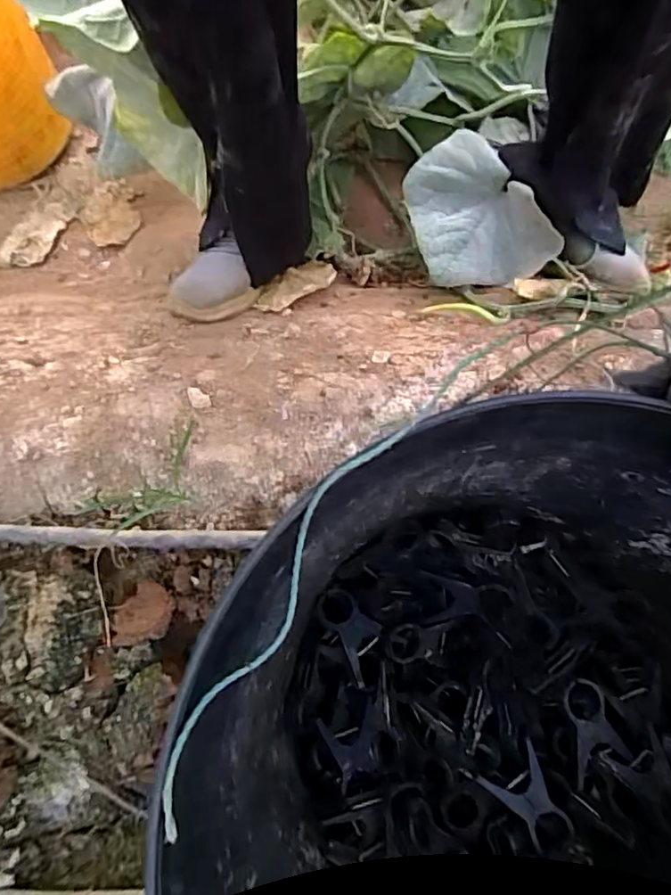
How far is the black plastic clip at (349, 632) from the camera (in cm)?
40.4
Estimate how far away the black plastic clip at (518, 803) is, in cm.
36.9
